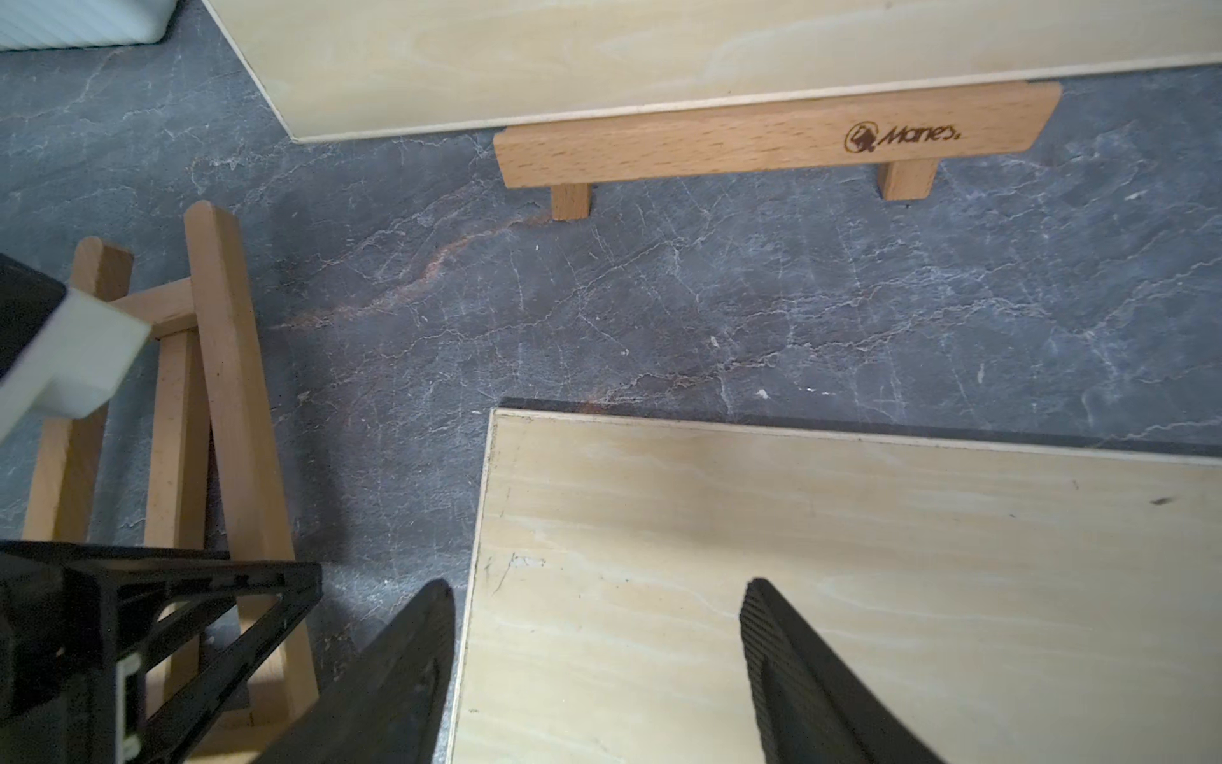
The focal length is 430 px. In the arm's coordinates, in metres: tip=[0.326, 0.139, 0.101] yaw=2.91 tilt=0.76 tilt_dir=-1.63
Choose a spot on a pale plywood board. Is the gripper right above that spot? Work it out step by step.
Pale plywood board: pixel (1007, 579)
Where the gripper would land: (640, 563)
Gap right in the picture ≈ 0.139 m
Gap up in the picture ≈ -0.002 m
Picture right, in the arm's axes = (cos(yaw), sin(yaw)) = (cos(2.91), sin(2.91)) = (-0.973, 0.230)
Picture up, in the arm's axes = (-sin(yaw), cos(yaw)) = (-0.230, -0.973)
Move = gap right × picture right + gap up × picture up = 0.139 × (-0.973, 0.230) + (-0.002) × (-0.230, -0.973) = (-0.135, 0.034) m
New position = tip + move = (0.326, 0.139) + (-0.135, 0.034) = (0.191, 0.173) m
Distance to move = √((-0.135)² + 0.034²) = 0.139 m
Lined up (within 0.02 m)? 0.139 ≥ 0.02, so no
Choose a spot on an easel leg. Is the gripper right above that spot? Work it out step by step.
Easel leg: pixel (905, 179)
Where the gripper would land: (640, 563)
Gap right in the picture ≈ 0.128 m
Gap up in the picture ≈ 0.160 m
Picture right, in the arm's axes = (cos(yaw), sin(yaw)) = (cos(2.91), sin(2.91)) = (-0.973, 0.230)
Picture up, in the arm's axes = (-sin(yaw), cos(yaw)) = (-0.230, -0.973)
Move = gap right × picture right + gap up × picture up = 0.128 × (-0.973, 0.230) + 0.160 × (-0.230, -0.973) = (-0.161, -0.126) m
New position = tip + move = (0.326, 0.139) + (-0.161, -0.126) = (0.165, 0.013) m
Distance to move = √((-0.161)² + (-0.126)²) = 0.204 m
Lined up (within 0.02 m)? 0.204 ≥ 0.02, so no
